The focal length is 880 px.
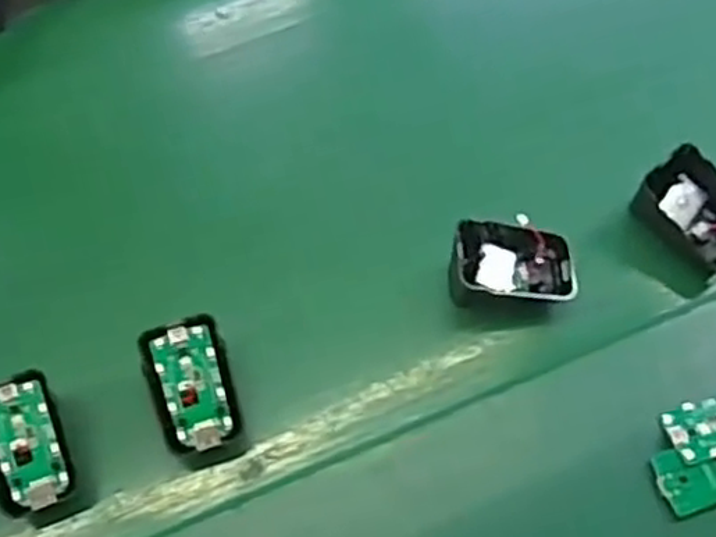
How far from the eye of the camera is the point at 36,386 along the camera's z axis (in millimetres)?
455

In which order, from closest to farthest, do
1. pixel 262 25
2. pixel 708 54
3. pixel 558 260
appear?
pixel 558 260 < pixel 262 25 < pixel 708 54

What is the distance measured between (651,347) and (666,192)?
0.297 feet

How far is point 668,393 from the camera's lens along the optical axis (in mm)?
484

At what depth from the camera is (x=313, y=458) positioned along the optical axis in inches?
18.60

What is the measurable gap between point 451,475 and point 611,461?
0.09m

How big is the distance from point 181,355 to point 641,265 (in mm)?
272

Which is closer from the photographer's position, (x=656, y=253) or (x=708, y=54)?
(x=656, y=253)

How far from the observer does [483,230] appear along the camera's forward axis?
1.653 feet

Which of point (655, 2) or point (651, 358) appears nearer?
point (651, 358)

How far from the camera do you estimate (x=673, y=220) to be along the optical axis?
1.693 ft

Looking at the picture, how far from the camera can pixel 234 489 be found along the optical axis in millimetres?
463

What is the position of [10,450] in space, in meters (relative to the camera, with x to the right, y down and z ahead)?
(-0.180, 0.094, 0.449)

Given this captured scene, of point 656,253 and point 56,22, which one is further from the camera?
point 56,22

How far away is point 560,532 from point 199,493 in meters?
0.19

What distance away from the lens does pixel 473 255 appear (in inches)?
19.52

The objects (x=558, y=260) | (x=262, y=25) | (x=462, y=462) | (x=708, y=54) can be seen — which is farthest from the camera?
(x=708, y=54)

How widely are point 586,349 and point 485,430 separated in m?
0.07

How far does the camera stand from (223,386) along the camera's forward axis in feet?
1.52

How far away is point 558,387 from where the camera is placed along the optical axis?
19.01 inches

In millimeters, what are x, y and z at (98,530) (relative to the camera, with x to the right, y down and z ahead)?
(-136, 137, 454)

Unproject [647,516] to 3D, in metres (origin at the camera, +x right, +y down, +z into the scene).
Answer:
(0.146, 0.126, 0.453)

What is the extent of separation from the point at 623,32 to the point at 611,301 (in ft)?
1.42
